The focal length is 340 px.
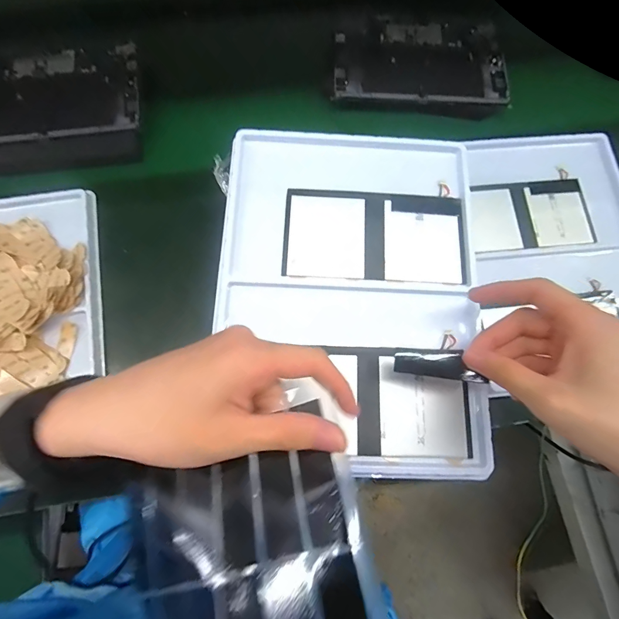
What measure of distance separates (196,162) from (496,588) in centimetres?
129.6

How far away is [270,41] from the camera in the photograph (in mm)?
542

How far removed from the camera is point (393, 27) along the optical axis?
53.6cm

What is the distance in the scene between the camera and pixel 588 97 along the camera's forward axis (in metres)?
0.520

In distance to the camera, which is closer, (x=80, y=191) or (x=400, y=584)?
(x=80, y=191)

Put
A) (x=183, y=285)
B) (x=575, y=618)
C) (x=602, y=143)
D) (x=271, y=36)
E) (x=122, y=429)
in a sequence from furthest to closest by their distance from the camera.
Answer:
(x=575, y=618), (x=271, y=36), (x=602, y=143), (x=183, y=285), (x=122, y=429)

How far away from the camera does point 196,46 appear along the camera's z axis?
0.537m

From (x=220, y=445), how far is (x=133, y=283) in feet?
1.014

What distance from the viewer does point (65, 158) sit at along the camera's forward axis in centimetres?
46.6

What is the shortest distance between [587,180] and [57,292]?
0.688 metres

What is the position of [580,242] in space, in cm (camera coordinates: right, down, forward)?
(34.5, -8.5, 43.6)

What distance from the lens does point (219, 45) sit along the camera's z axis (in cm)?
54.7

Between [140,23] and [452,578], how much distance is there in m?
1.489

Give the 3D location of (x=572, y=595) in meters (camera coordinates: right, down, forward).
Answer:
(0.703, 0.762, 0.914)

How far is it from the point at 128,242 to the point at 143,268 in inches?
1.96

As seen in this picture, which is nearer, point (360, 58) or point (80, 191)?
point (80, 191)

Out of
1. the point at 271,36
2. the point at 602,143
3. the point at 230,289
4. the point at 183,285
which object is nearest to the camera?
the point at 230,289

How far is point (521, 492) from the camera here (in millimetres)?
965

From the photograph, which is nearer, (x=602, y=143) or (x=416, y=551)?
(x=602, y=143)

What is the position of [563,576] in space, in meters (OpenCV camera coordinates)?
(0.700, 0.738, 0.946)

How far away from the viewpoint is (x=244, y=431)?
17.2 centimetres

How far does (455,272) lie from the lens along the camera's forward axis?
330 millimetres

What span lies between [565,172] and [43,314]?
2.215 ft
